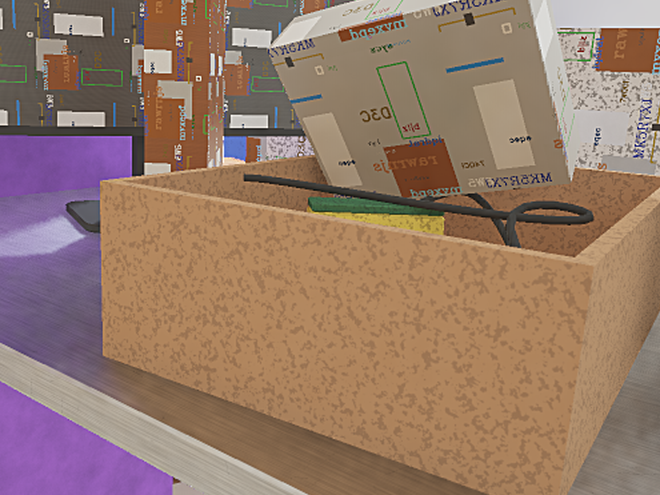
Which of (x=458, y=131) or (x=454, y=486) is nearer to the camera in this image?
(x=454, y=486)

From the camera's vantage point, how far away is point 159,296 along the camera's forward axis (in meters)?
0.43

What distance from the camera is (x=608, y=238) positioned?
35.9cm

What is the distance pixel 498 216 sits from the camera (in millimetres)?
465

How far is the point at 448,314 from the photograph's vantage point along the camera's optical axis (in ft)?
1.11

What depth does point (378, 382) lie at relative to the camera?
0.36 meters

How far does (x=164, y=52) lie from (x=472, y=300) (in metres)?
0.37

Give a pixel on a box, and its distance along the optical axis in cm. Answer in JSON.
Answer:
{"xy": [184, 48], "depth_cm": 57.8}

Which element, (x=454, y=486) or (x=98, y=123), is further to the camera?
(x=98, y=123)

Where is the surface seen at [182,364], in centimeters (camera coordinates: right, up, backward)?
(-9.2, -7.3, -43.5)

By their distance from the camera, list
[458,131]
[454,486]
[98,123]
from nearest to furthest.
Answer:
[454,486]
[458,131]
[98,123]

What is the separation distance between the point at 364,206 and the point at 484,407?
0.19 m

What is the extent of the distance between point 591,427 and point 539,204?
157 millimetres

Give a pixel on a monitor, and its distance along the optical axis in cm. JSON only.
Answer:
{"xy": [80, 30], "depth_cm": 82.8}

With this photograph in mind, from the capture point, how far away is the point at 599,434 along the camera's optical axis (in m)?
0.41

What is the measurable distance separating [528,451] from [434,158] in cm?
30.6

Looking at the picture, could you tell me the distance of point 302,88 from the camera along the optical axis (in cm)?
58.6

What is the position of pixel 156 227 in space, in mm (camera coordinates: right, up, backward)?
(-106, 12, -426)

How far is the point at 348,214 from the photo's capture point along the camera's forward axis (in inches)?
19.06
